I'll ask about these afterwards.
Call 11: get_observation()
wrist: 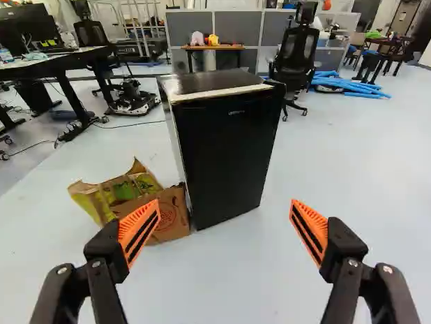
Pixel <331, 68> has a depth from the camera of 11 ft.
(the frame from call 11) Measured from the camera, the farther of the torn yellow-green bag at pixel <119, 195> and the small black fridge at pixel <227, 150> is the torn yellow-green bag.
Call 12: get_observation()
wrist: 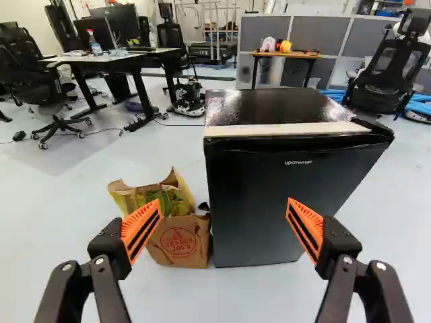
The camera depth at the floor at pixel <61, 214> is 4 ft.
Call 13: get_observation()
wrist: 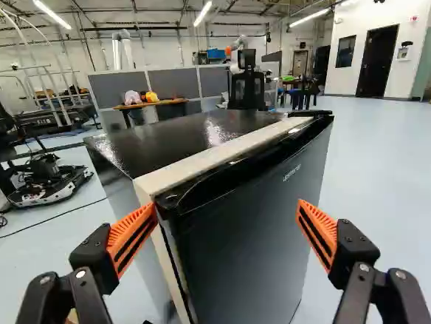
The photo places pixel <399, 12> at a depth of 14 ft.
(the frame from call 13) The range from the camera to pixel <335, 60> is 21 ft.
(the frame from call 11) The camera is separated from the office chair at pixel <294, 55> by 6 ft.
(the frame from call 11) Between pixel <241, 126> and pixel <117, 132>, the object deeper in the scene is pixel <117, 132>.
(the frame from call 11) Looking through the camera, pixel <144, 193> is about 4 ft away.
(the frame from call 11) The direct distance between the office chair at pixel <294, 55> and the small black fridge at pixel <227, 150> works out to 6 ft.
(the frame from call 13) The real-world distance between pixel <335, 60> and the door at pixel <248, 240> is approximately 27 ft.
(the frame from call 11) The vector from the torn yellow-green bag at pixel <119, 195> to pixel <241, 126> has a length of 3 ft.
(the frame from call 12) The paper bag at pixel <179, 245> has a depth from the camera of 3 ft.
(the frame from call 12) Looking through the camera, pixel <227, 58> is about 17 ft away.
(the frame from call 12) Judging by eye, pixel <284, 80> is 9 ft from the camera.
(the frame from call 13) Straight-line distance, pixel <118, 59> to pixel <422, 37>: 23 ft.
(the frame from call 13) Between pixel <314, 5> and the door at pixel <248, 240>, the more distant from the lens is pixel <314, 5>.
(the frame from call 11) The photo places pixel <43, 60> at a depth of 5 ft.
